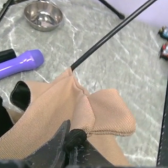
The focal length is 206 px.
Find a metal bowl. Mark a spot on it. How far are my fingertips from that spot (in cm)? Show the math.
Where the fingertips would meet: at (72, 127), depth ≈ 14.9 cm
Metal bowl: at (43, 15), depth ≈ 63.4 cm
Ahead = object depth − fingertip depth = 63.4 − 14.9 = 48.5 cm
Right of the fingertips ≈ -11.0 cm
Down from the fingertips ≈ -28.9 cm
Total distance = √(ahead² + right² + down²) = √(48.5² + (-11.0)² + (-28.9)²) = 57.5 cm
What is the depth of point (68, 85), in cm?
21.0
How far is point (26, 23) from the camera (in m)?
0.615
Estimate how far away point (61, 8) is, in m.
0.687
